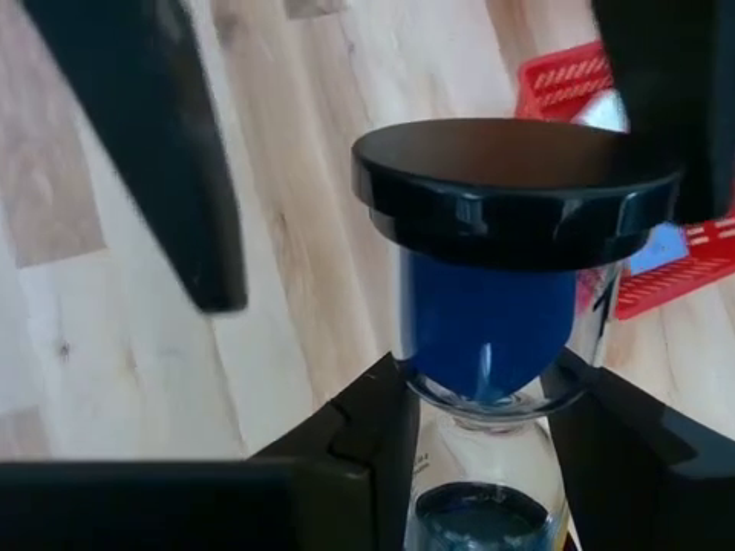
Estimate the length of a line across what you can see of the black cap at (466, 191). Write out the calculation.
Real size ≈ 3.9 cm
Opposite edges: (354, 187), (672, 201)
Size in the image = √((672 − 354)² + (201 − 187)²) = 318 px
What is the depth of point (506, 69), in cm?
33.4
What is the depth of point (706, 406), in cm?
33.8
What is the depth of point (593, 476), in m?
0.08
